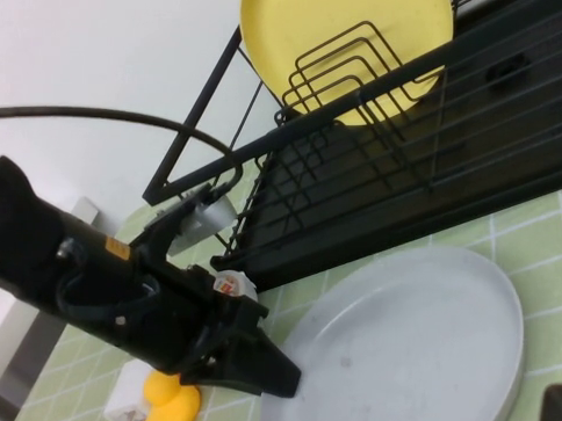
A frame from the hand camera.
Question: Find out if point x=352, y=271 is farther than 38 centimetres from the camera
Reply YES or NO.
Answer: YES

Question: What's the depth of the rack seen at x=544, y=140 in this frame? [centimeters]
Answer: Approx. 48.8 centimetres

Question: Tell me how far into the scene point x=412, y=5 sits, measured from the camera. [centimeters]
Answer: Approx. 61.3 centimetres

